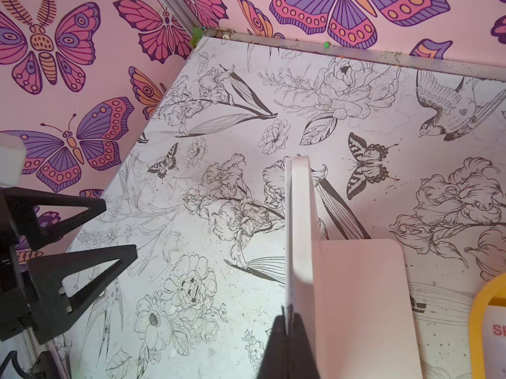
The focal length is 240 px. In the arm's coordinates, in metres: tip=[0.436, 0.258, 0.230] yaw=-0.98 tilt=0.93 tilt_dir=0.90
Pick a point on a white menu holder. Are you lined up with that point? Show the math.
White menu holder: at (375, 317)
Going straight down, the gripper lands at: (358, 313)
Offset right in the picture ~ 0.019 m
Offset up in the picture ~ -0.003 m
Picture right, in the arm's axes = (cos(yaw), sin(yaw)) = (cos(-0.98), sin(-0.98)) = (0.557, -0.830)
Picture up, in the arm's axes = (-sin(yaw), cos(yaw)) = (0.830, 0.557)
Move = offset right * picture right + offset up * picture up = 0.019 * (0.557, -0.830) + (-0.003) * (0.830, 0.557) = (0.008, -0.017) m
Target = tip + move = (0.436, 0.258) + (0.008, -0.017) = (0.444, 0.241) m
Length of the move = sqrt(0.008**2 + (-0.017)**2) = 0.019 m
Lined up (within 0.02 m)? 0.019 < 0.02, so yes
